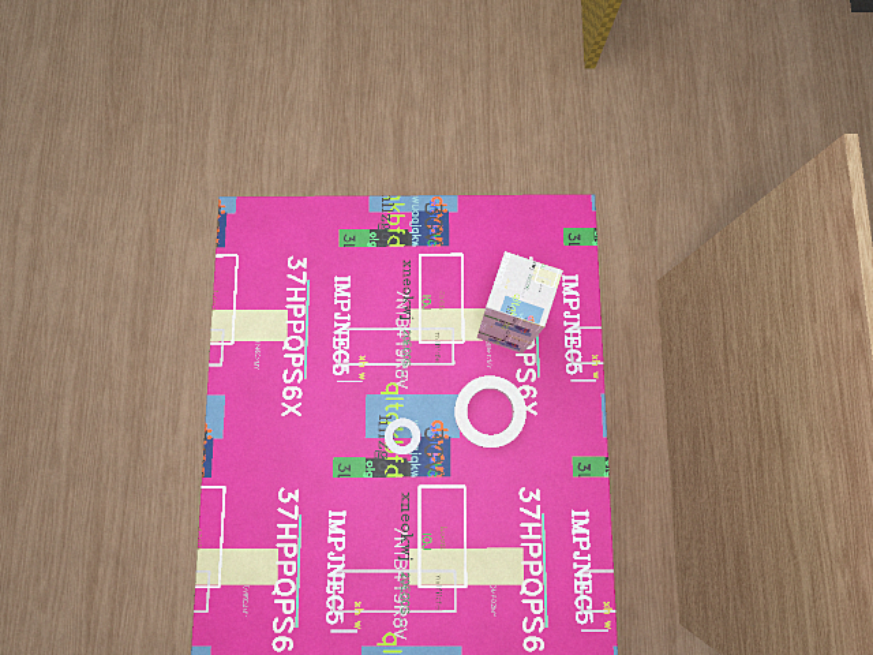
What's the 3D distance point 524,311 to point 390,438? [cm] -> 33.8 centimetres
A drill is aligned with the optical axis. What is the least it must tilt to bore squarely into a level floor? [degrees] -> 11 degrees
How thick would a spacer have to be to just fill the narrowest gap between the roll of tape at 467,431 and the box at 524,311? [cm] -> 5.3 centimetres
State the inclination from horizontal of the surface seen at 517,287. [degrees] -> 0 degrees
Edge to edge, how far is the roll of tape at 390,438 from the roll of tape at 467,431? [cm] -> 6.1 centimetres
